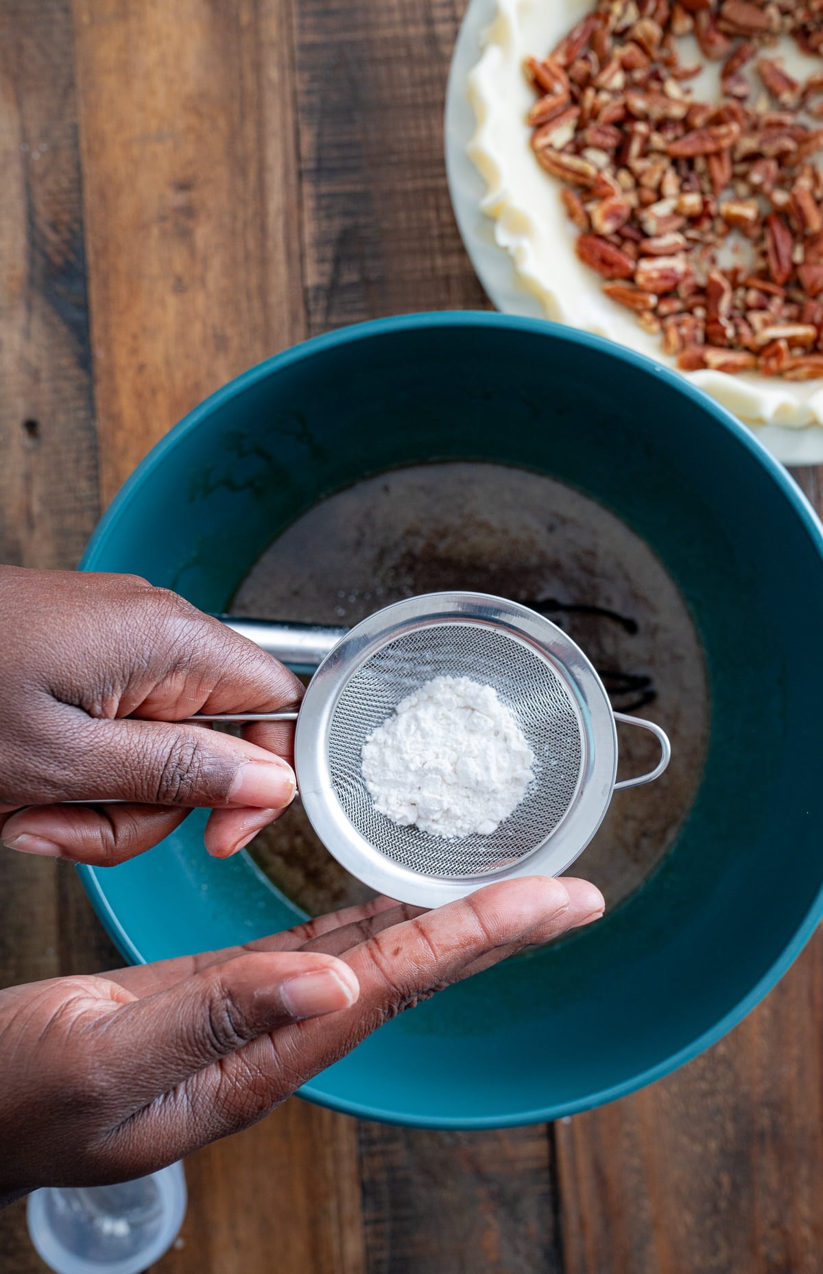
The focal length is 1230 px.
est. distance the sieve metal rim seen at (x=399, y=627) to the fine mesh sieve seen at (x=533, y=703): 3.8 cm
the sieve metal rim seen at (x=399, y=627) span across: 7.4 cm
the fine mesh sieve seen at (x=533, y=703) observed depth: 29.6 cm
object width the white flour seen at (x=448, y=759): 3.9 cm
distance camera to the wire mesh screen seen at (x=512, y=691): 29.9 cm
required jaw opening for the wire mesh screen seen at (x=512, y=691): 6.0 cm
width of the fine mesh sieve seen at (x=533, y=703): 7.1 cm
